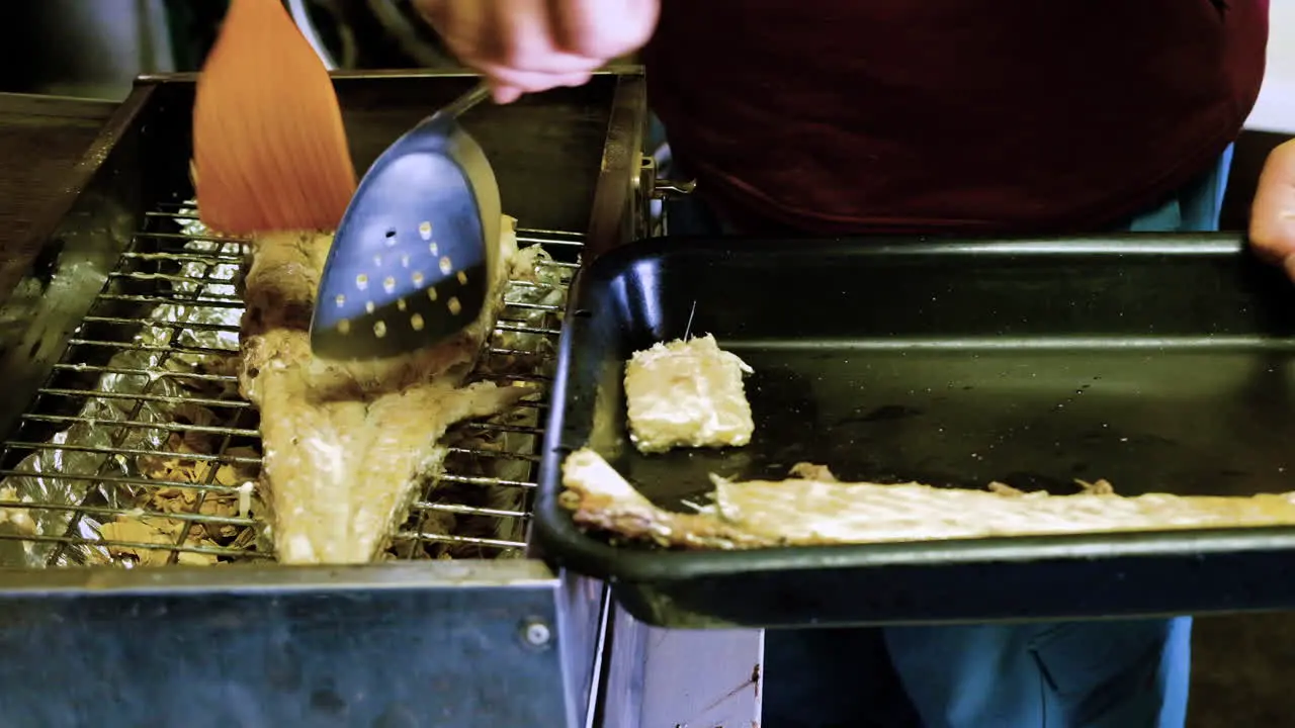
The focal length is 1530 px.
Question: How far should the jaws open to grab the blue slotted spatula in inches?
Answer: Approx. 3.1 inches.

